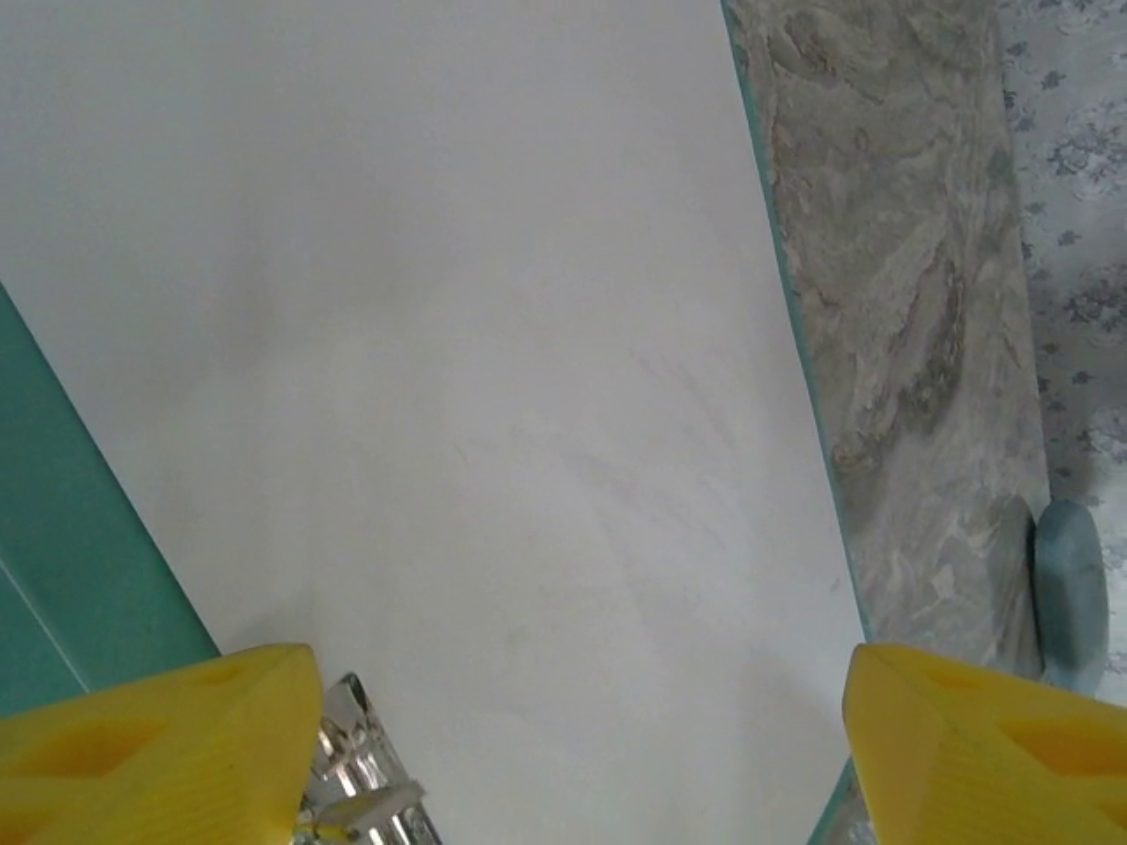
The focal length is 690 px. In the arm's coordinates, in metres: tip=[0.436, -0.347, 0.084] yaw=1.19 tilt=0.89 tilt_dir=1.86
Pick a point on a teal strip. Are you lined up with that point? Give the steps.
Teal strip: pixel (71, 564)
Going straight down, the gripper lands at: (367, 613)
Gap right in the image ≈ -0.050 m
Gap up in the image ≈ 0.014 m
Image right, in the arm's axes = (cos(yaw), sin(yaw)) = (cos(1.19), sin(1.19)) = (0.372, 0.928)
Image up, in the arm's axes = (-sin(yaw), cos(yaw)) = (-0.928, 0.372)
Move = gap right · image right + gap up · image up = -0.050 · (0.372, 0.928) + 0.014 · (-0.928, 0.372) = (-0.032, -0.041) m
New position = tip + move = (0.436, -0.347) + (-0.032, -0.041) = (0.404, -0.388) m
Distance to move = √((-0.032)² + (-0.041)²) = 0.052 m
Lined up (within 0.02 m)? 0.052 ≥ 0.02, so no
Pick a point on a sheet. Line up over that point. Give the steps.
Sheet: pixel (476, 352)
Going straight down, the gripper lands at: (367, 613)
Gap right in the image ≈ 0.024 m
Gap up in the image ≈ 0.055 m
Image right, in the arm's axes = (cos(yaw), sin(yaw)) = (cos(1.19), sin(1.19)) = (0.372, 0.928)
Image up, in the arm's axes = (-sin(yaw), cos(yaw)) = (-0.928, 0.372)
Move = gap right · image right + gap up · image up = 0.024 · (0.372, 0.928) + 0.055 · (-0.928, 0.372) = (-0.042, 0.043) m
New position = tip + move = (0.436, -0.347) + (-0.042, 0.043) = (0.394, -0.304) m
Distance to move = √((-0.042)² + 0.043²) = 0.060 m
Lined up already (within 0.02 m)? 0.060 ≥ 0.02, so no
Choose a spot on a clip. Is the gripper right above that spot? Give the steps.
Clip: pixel (361, 775)
Going straight down, the gripper lands at: (367, 613)
Gap right in the image ≈ -0.005 m
Gap up in the image ≈ -0.029 m
Image right, in the arm's axes = (cos(yaw), sin(yaw)) = (cos(1.19), sin(1.19)) = (0.372, 0.928)
Image up, in the arm's axes = (-sin(yaw), cos(yaw)) = (-0.928, 0.372)
Move = gap right · image right + gap up · image up = -0.005 · (0.372, 0.928) + (-0.029) · (-0.928, 0.372) = (0.025, -0.015) m
New position = tip + move = (0.436, -0.347) + (0.025, -0.015) = (0.461, -0.362) m
Distance to move = √(0.025² + (-0.015)²) = 0.029 m
Lined up (within 0.02 m)? 0.029 ≥ 0.02, so no
